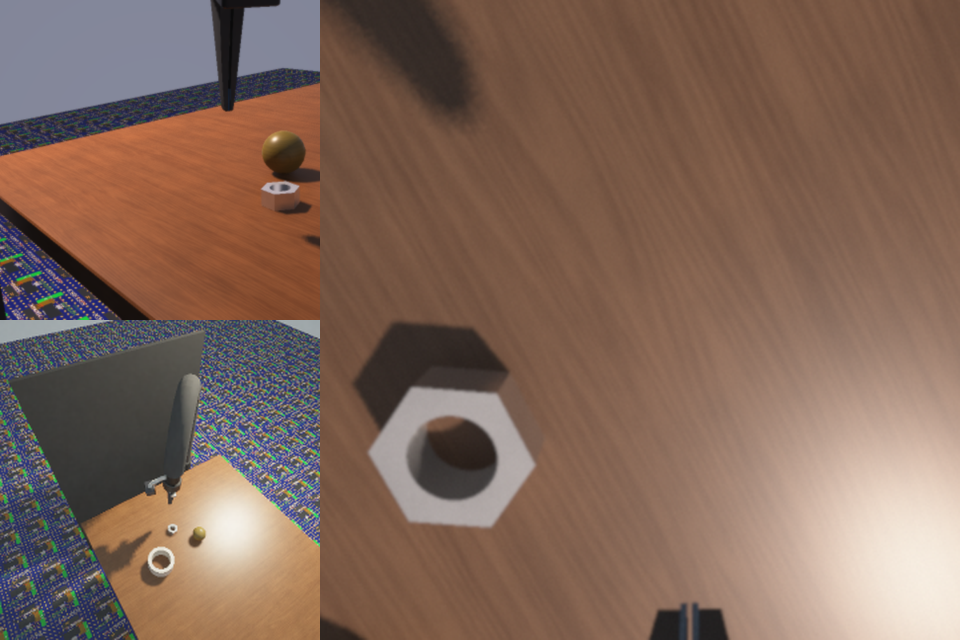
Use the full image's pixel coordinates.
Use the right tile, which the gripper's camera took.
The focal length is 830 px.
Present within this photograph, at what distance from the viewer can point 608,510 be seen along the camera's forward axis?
0.249 metres

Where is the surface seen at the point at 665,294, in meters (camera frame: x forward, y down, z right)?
(0.233, -0.007, 0.008)

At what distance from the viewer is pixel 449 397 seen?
0.722 ft

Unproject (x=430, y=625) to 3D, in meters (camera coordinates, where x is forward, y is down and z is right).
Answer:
(0.258, 0.095, -0.064)

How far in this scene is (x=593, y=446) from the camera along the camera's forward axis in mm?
244

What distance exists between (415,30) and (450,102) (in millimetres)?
20

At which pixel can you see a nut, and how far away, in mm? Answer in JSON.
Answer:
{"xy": [440, 481], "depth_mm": 235}

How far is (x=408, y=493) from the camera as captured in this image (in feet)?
0.743

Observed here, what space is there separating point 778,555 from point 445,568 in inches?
4.01

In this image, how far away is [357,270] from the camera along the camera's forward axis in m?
0.234

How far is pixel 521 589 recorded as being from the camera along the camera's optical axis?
25.5 cm

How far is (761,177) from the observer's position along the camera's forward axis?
0.226 metres

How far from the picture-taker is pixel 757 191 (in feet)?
0.743

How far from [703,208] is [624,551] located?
107mm
